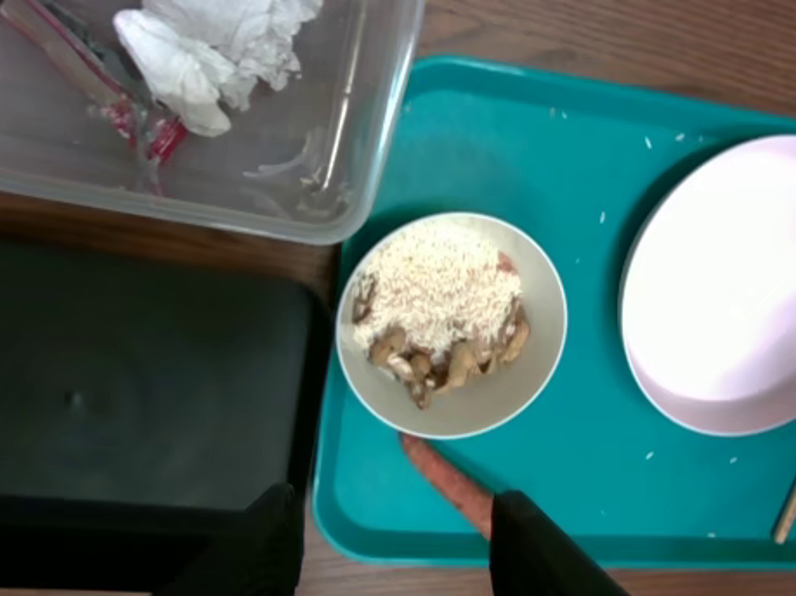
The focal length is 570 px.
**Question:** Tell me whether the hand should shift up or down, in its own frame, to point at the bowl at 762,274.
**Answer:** Down

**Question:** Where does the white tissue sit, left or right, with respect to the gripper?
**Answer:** Left

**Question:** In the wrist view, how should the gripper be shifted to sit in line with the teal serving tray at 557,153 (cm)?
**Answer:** Right by 9 cm, up by 1 cm

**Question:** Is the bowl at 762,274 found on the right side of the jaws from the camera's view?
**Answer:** Yes

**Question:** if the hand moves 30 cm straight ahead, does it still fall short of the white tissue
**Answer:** No

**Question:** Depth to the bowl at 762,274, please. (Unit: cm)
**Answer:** 36 cm

